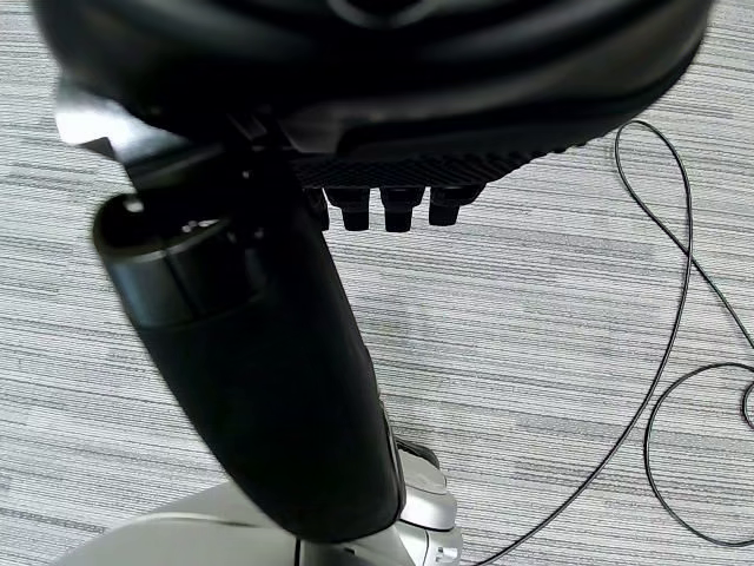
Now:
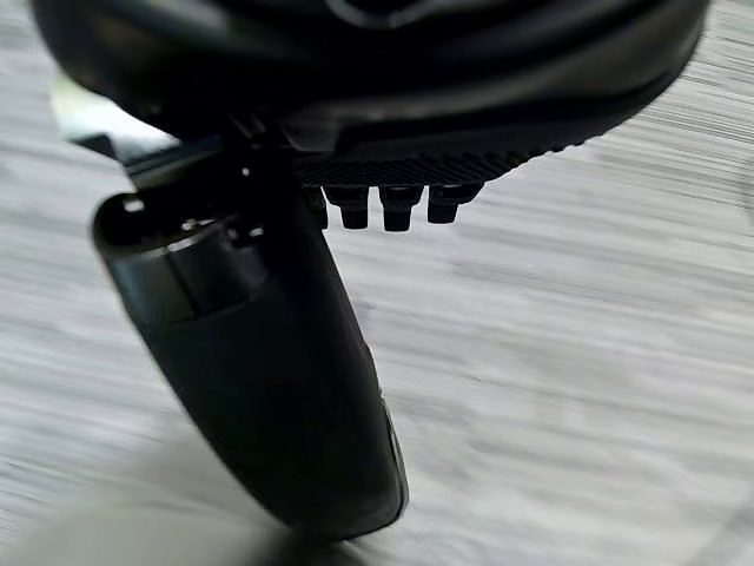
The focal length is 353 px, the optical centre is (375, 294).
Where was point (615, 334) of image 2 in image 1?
[455, 310]
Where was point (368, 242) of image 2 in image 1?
hidden
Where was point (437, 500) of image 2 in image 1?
hidden
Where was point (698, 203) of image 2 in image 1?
[547, 176]
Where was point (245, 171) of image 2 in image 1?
on the gripper
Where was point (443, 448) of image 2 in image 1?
hidden
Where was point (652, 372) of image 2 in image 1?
[488, 344]
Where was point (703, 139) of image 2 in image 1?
hidden
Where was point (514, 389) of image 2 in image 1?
hidden
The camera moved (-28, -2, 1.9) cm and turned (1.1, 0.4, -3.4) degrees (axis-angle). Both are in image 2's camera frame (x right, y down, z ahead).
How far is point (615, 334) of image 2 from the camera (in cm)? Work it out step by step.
Same point in image 1: (455, 310)
Lens distortion: small
With the camera's turn undone = (455, 310) rotated by (-1.1, -0.4, 3.4) degrees = (451, 321)
Parallax in x = 451 − 615 = -164 px
Pixels from centre = 451 − 375 = 76 px
Depth = (focal length × move right − pixels from centre × move ahead) ÷ parallax = (353 × (-28) − 76 × 1.9) ÷ (-164) = (-9884 − 144.4) ÷ (-164) = -10028.4 ÷ (-164) = 61.1 cm
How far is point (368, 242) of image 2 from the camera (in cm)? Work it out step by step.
Same point in image 1: hidden, so can't triangulate
Depth by eye ≈ 68.3 cm
